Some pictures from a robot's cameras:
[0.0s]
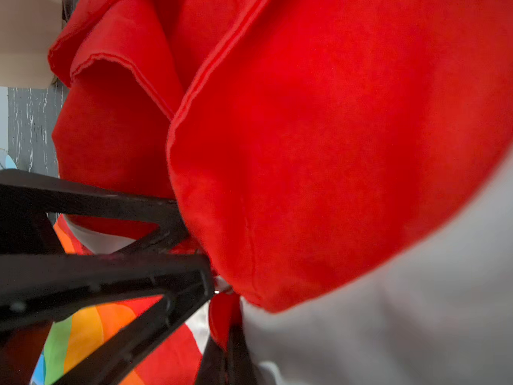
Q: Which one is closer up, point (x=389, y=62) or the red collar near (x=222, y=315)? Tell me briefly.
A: Looks like point (x=389, y=62).
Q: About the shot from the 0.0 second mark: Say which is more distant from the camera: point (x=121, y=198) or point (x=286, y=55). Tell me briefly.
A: Probably point (x=121, y=198).
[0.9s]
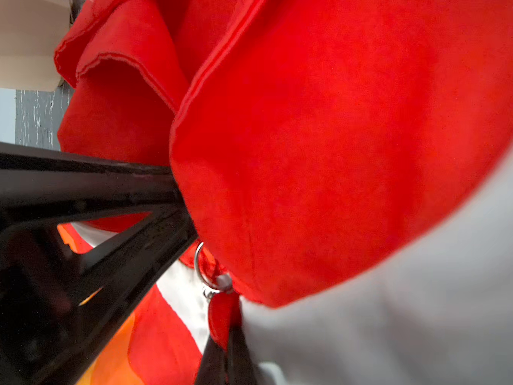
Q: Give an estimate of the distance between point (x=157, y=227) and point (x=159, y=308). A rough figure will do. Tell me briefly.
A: I'd say 0.05 m.
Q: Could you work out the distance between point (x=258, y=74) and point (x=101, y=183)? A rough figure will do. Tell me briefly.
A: My estimate is 0.05 m.
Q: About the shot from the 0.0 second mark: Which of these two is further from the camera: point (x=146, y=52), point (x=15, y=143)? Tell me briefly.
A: Looks like point (x=15, y=143).
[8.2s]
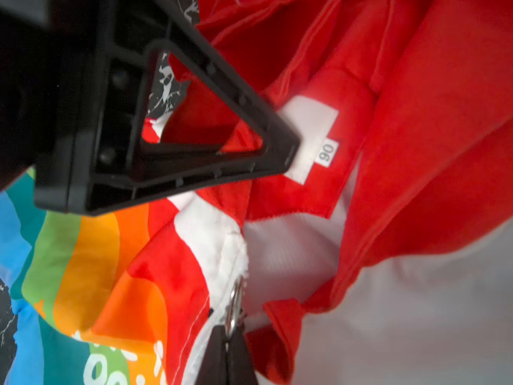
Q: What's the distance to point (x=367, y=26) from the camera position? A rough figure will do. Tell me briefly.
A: Looks like 0.10 m.
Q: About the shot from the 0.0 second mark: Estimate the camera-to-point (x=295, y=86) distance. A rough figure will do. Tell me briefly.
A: About 0.06 m.
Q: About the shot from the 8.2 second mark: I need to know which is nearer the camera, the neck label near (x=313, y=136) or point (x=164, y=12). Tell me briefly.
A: Point (x=164, y=12) is closer to the camera.
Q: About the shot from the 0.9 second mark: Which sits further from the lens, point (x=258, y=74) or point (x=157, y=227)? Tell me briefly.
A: It's point (x=157, y=227).
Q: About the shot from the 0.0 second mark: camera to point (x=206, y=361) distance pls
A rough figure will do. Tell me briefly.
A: That's 0.07 m.
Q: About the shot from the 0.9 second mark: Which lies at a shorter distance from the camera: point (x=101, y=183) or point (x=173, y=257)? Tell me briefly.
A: Point (x=101, y=183) is nearer.
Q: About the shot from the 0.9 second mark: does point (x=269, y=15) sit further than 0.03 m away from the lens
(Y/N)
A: Y.
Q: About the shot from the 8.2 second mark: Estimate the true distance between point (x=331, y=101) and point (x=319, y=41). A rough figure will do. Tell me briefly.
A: approx 0.02 m
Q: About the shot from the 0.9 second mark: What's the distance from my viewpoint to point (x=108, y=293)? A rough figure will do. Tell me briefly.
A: I'd say 0.08 m.
